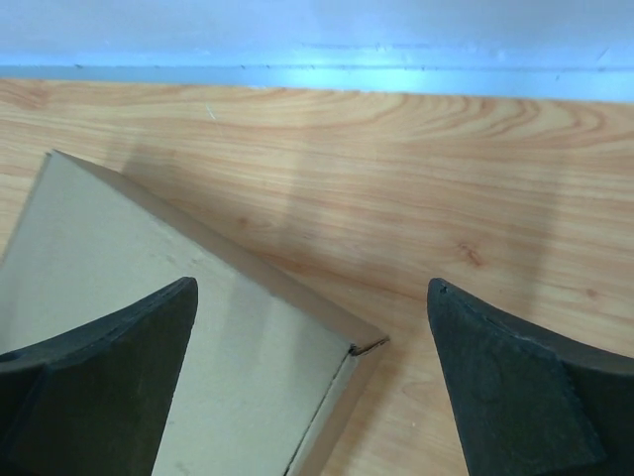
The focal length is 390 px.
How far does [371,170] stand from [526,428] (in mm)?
175

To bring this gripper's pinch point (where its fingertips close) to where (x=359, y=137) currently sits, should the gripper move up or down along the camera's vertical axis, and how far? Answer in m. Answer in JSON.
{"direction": "up", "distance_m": 0.081}

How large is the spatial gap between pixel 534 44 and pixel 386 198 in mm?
107

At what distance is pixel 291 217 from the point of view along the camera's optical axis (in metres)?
0.255

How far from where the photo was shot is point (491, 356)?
0.097 meters

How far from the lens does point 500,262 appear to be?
201mm

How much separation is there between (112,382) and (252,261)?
0.493ft

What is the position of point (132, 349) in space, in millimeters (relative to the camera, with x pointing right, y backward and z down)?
(-47, -98, 29)

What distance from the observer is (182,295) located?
0.441ft

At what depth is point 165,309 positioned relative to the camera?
120 millimetres

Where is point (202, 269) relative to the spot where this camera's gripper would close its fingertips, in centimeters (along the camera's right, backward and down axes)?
(-5.3, -5.6, -0.2)

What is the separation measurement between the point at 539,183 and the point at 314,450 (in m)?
0.173

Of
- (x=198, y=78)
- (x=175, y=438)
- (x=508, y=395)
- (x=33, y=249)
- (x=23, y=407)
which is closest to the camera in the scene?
(x=23, y=407)

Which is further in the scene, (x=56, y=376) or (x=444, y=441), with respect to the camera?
(x=444, y=441)

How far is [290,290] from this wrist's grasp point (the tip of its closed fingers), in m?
0.065

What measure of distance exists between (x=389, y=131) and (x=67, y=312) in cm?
23.2

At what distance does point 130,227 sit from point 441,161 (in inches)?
7.36

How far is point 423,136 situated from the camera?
225mm

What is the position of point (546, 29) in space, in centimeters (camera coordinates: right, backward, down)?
(10.9, -17.9, -9.7)

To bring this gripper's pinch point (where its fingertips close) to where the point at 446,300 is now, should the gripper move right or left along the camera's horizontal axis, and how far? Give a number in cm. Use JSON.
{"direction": "right", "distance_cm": 5.1}

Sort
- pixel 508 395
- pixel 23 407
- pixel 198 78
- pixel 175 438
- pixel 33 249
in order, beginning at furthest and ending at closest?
pixel 198 78 > pixel 33 249 > pixel 175 438 > pixel 508 395 > pixel 23 407

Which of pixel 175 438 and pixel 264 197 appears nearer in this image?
pixel 175 438

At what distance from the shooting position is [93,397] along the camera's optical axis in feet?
0.267

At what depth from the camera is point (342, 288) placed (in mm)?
235

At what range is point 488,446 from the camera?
0.323 feet

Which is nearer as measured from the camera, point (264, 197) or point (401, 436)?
point (401, 436)

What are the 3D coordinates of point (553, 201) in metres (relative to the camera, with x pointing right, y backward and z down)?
(0.122, -0.194, -0.017)
